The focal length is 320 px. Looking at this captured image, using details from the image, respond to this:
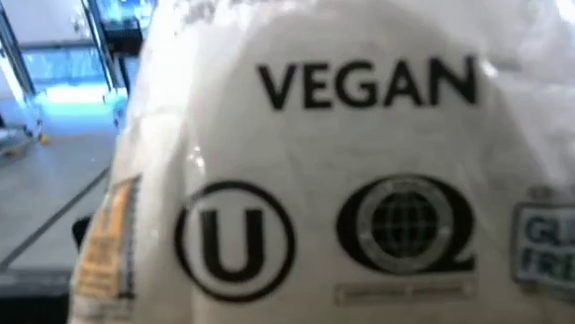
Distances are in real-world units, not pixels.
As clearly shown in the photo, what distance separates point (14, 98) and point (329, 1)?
4649 millimetres

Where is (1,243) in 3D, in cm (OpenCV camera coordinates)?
(-174.0, 49.4, 192.7)

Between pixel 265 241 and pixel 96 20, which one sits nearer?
pixel 265 241

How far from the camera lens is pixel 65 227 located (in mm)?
2057

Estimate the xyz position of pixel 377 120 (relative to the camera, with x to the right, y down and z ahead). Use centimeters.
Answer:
(1.5, -0.7, 5.4)

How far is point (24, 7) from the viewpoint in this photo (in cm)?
349.1

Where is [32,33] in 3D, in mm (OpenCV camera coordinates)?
(-2878, -1450, 3599)

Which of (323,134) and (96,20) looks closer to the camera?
(323,134)

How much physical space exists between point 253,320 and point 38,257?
231.5 cm

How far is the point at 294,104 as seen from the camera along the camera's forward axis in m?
0.054

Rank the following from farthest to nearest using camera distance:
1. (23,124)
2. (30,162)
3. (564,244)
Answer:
(23,124)
(30,162)
(564,244)

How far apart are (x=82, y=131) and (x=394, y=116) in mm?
4282

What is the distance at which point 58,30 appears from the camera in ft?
11.835

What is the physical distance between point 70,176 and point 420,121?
321.9cm

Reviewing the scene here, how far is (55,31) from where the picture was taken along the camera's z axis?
3610mm

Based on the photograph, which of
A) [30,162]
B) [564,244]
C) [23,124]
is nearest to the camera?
[564,244]

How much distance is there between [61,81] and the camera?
3792mm

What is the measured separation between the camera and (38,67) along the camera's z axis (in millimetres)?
3713

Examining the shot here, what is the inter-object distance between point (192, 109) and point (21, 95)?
4665mm

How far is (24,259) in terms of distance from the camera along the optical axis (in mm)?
1792

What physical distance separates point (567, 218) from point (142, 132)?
7.3 centimetres

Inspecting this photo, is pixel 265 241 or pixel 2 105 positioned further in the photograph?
pixel 2 105

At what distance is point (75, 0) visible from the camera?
3.503m
